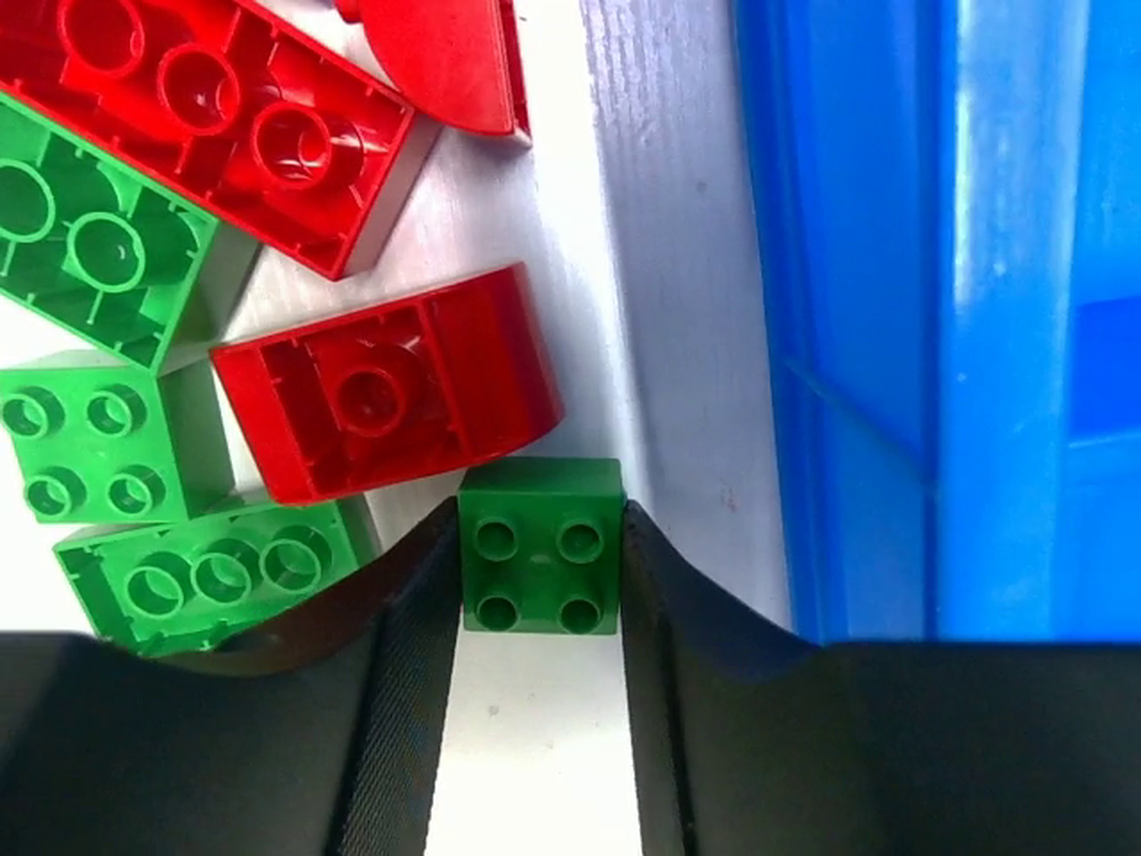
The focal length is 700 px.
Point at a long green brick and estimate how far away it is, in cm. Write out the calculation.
Pixel: (164, 589)
Opposite edges: (82, 604), (372, 539)
Size in pixels = sqrt((372 - 82)^2 + (604 - 539)^2) = 297 px
Actual size ≈ 6.5 cm
Distance = focal length * actual size / size in pixels = 700 * 6.5 / 297 = 15.3 cm
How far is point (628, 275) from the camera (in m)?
0.136
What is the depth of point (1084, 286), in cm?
13.0
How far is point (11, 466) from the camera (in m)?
0.153
